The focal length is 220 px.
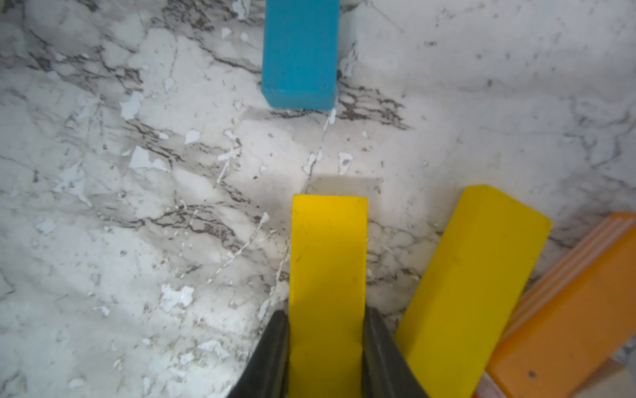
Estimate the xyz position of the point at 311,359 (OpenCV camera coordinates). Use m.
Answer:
(-0.003, 0.055, 0.081)

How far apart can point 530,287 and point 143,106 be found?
19.4 cm

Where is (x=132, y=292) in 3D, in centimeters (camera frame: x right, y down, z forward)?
(-8.6, 4.0, 10.2)

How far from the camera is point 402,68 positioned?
4.00 inches

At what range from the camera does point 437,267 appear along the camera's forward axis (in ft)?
0.31

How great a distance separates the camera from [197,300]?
10.1 cm

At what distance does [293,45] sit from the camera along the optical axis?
0.09m

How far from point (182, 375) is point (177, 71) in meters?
0.13

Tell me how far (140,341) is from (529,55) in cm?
21.5

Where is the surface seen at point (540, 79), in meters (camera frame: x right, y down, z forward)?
(0.101, -0.050, 0.101)

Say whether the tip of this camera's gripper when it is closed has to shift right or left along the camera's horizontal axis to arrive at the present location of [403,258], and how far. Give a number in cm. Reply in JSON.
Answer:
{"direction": "right", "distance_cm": 3.8}

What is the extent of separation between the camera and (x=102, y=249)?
102mm

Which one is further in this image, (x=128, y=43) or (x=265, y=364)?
(x=128, y=43)

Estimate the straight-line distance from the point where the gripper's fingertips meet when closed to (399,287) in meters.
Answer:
0.04

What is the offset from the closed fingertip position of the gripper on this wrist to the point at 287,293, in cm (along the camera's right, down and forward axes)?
(-1.5, -1.0, 0.6)

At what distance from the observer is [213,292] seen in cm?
10.1

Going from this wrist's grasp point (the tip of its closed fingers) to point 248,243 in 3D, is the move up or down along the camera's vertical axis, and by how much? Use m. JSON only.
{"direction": "up", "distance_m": 0.031}

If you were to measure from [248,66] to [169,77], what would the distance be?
1.46 inches

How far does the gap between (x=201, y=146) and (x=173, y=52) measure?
4.2cm

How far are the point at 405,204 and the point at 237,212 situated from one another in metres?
0.08

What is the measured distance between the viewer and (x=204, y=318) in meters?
0.10

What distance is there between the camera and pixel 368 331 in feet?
0.26

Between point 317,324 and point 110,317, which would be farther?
point 110,317

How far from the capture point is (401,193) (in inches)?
3.99

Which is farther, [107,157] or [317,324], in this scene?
[107,157]
